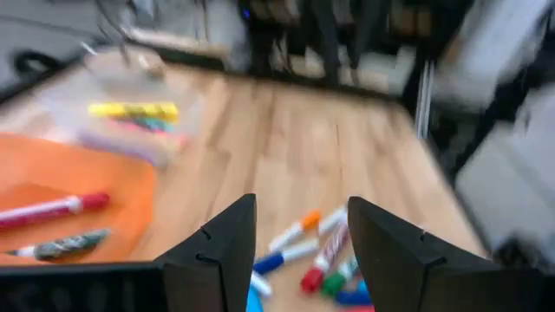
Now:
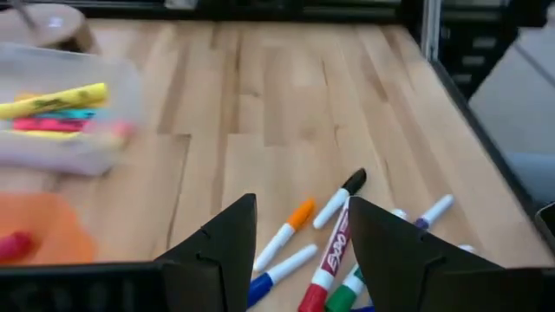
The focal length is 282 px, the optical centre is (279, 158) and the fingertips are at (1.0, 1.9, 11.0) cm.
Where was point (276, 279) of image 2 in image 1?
[287, 259]
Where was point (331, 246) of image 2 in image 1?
[330, 245]
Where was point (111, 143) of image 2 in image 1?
[173, 147]
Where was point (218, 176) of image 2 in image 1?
[249, 186]
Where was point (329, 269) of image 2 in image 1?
[328, 260]
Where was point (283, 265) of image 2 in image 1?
[293, 251]
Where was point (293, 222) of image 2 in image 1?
[303, 223]
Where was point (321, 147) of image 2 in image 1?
[330, 181]
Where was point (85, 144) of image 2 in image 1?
[155, 143]
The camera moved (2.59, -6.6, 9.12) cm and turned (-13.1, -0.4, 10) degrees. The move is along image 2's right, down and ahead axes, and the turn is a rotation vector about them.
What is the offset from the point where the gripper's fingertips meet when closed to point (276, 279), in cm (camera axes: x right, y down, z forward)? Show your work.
In image 1: (287, 259)
Lens distortion: small
Without the rotation = (287, 259) rotated by (13.1, 0.4, -10) degrees = (300, 188)
Parallax in y = 188 - 279 = -91 px
Pixels from centre = 188 - 158 = 30 px
Depth = (focal length * move down - pixels from centre * move ahead) / parallax = (282 * (-6.6) - 30 * 9.12) / (-91) = (-1861.2 - 273.6) / (-91) = -2134.8 / (-91) = 23.5 cm
Right of the camera = (x - centre x) * depth / focal length = (276 - 279) * 23.5 / 282 = -0.2 cm
Down from the camera = (y - centre y) * depth / focal length = (279 - 158) * 23.5 / 282 = 10.1 cm
Offset = (right, down, depth) - fingertips = (-0.2, 10.1, 23.5) - (1.0, 1.9, 11.0) = (-1.2, 8.2, 12.5) cm
Between the fingers? no
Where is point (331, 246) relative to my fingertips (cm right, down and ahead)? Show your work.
In image 1: (330, 245)
Lens distortion: small
Without the rotation = (330, 245) rotated by (13.1, 0.4, -10) degrees = (338, 169)
Parallax in y = 169 - 246 = -77 px
Pixels from centre = 169 - 158 = 11 px
Depth = (focal length * move down - pixels from centre * move ahead) / parallax = (282 * (-6.6) - 11 * 9.12) / (-77) = (-1861.2 - 100.32) / (-77) = -1961.52 / (-77) = 25.5 cm
Right of the camera = (x - centre x) * depth / focal length = (331 - 279) * 25.5 / 282 = 4.7 cm
Down from the camera = (y - centre y) * depth / focal length = (246 - 158) * 25.5 / 282 = 8.0 cm
Offset = (right, down, depth) - fingertips = (4.7, 8.0, 25.5) - (1.0, 1.9, 11.0) = (3.7, 6.1, 14.5) cm
Between the fingers? no
